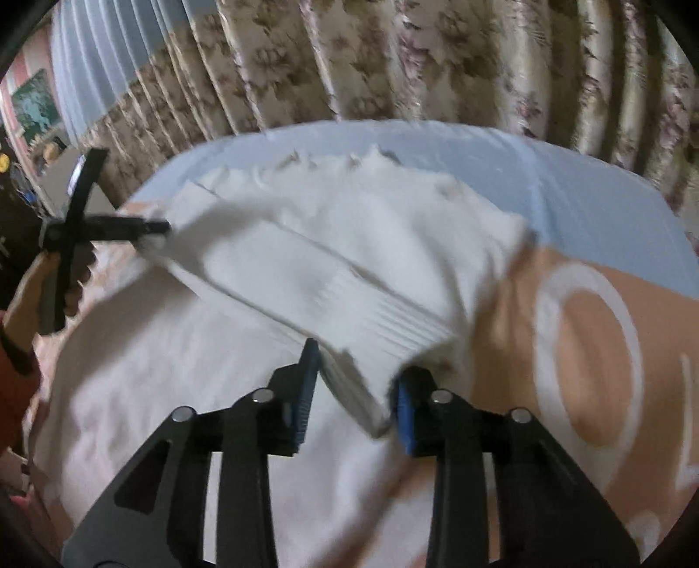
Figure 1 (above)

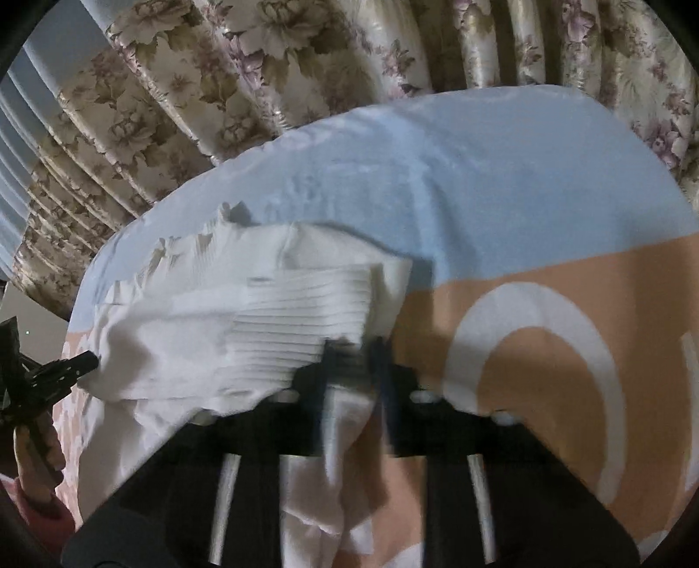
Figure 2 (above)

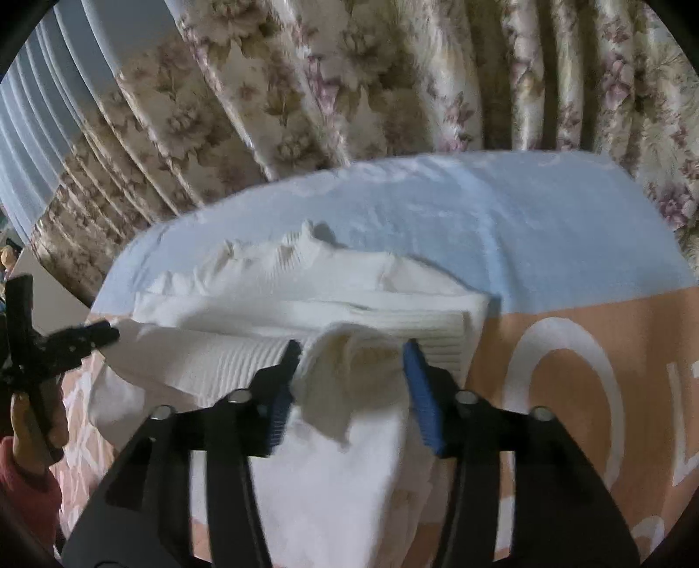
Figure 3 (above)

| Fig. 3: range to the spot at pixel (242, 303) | 10.0 inches |
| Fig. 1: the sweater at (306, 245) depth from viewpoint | 7.9 inches |
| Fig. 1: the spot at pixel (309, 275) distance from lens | 7.0 inches |
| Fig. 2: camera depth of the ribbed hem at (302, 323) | 5.3 inches |
